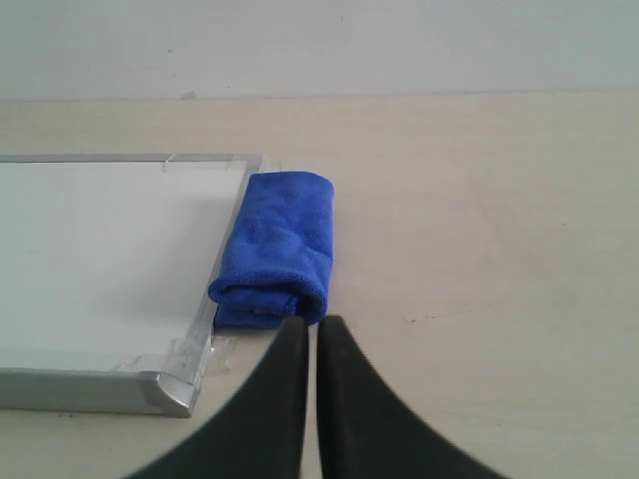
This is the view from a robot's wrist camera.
the blue cloth seen at (278, 247) est. width (meters): 0.08
the blue cloth seen at (278, 247) depth estimate (meters): 0.36
Euclidean the blue cloth seen at (278, 247)–the whiteboard seen at (100, 259) (meters): 0.16
